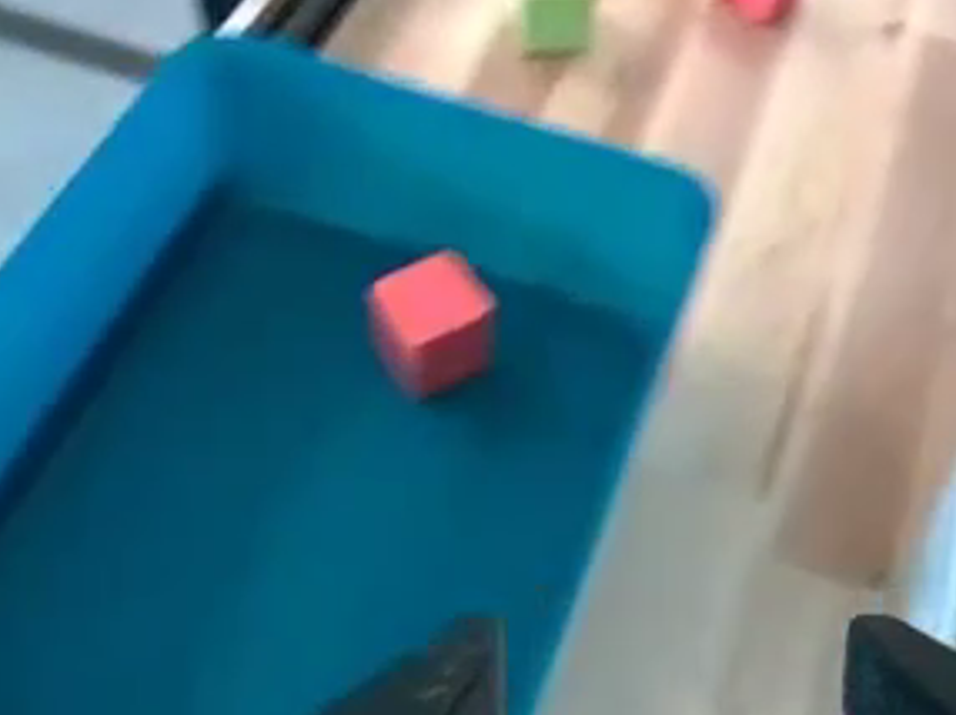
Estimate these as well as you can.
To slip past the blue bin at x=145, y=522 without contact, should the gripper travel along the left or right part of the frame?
right
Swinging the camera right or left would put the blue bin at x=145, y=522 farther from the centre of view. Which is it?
right
